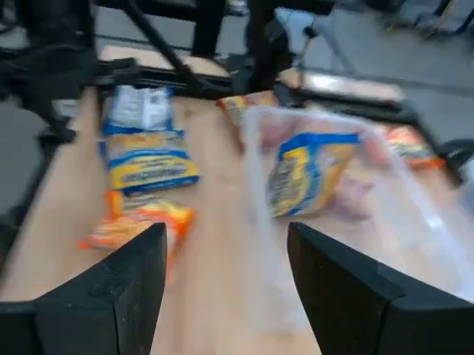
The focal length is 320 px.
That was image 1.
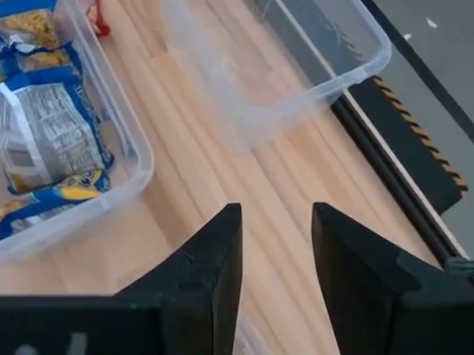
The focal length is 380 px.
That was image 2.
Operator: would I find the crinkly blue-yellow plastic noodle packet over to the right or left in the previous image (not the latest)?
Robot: right
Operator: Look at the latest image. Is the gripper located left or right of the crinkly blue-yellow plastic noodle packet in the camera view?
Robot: right
